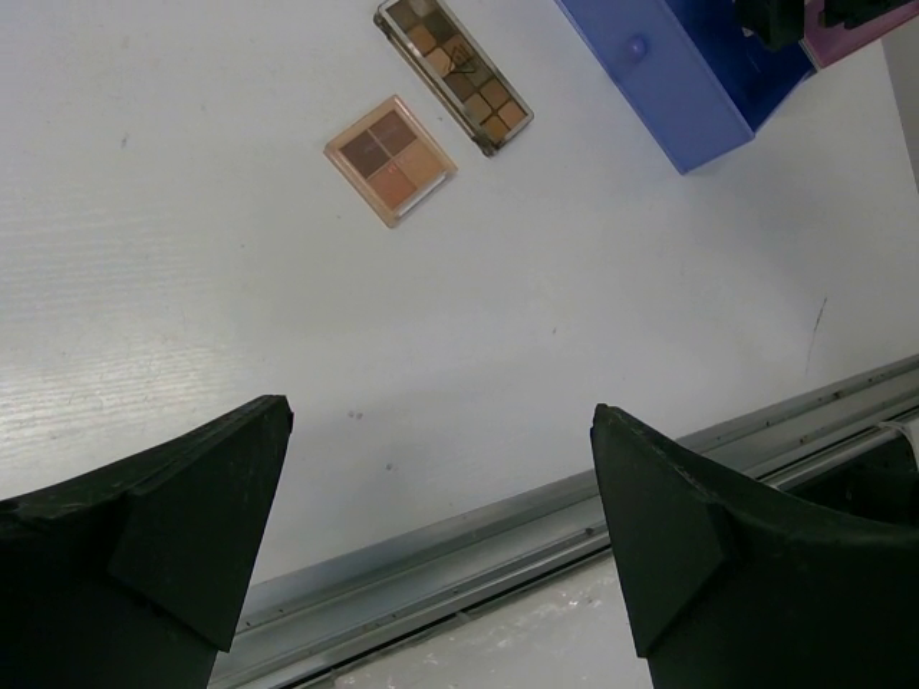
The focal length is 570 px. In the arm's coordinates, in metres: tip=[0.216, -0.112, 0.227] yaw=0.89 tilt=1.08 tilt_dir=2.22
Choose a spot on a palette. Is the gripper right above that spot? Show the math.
Palette: pixel (425, 32)
Going straight down, the gripper lands at: (304, 424)
Gap right in the image ≈ 0.070 m
Gap up in the image ≈ 0.282 m
Image right, in the arm's axes = (cos(yaw), sin(yaw)) = (cos(0.89), sin(0.89)) = (0.629, 0.777)
Image up, in the arm's axes = (-sin(yaw), cos(yaw)) = (-0.777, 0.629)
Move = gap right * image right + gap up * image up = 0.070 * (0.629, 0.777) + 0.282 * (-0.777, 0.629) = (-0.175, 0.232) m
New position = tip + move = (0.216, -0.112) + (-0.175, 0.232) = (0.041, 0.120) m
Distance to move = sqrt((-0.175)^2 + 0.232^2) = 0.291 m
Lined up (within 0.02 m)? 0.291 >= 0.02, so no
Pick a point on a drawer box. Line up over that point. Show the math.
Drawer box: pixel (704, 85)
Going straight down, the gripper lands at: (304, 424)
Gap right in the image ≈ 0.274 m
Gap up in the image ≈ 0.259 m
Image right, in the arm's axes = (cos(yaw), sin(yaw)) = (cos(0.89), sin(0.89)) = (0.629, 0.777)
Image up, in the arm's axes = (-sin(yaw), cos(yaw)) = (-0.777, 0.629)
Move = gap right * image right + gap up * image up = 0.274 * (0.629, 0.777) + 0.259 * (-0.777, 0.629) = (-0.029, 0.376) m
New position = tip + move = (0.216, -0.112) + (-0.029, 0.376) = (0.187, 0.264) m
Distance to move = sqrt((-0.029)^2 + 0.376^2) = 0.377 m
Lined up before the move (within 0.02 m)? 0.377 >= 0.02, so no
